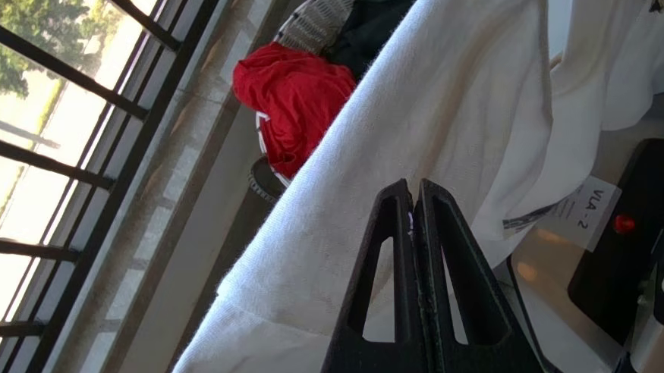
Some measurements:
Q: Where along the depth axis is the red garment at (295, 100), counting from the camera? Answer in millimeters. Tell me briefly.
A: Somewhere near 750mm.
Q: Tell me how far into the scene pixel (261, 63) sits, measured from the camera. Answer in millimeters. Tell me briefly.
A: Depth: 781mm.
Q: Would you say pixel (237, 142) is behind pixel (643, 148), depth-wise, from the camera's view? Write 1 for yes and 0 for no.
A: 1
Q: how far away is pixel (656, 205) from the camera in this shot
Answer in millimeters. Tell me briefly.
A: Around 672mm.
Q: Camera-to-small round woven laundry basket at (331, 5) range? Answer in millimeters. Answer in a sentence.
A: That's 841mm.
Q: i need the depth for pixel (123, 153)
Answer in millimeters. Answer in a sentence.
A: Pixel (123, 153) sits about 879mm away.
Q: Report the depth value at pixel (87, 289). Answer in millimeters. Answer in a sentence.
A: It's about 900mm away.
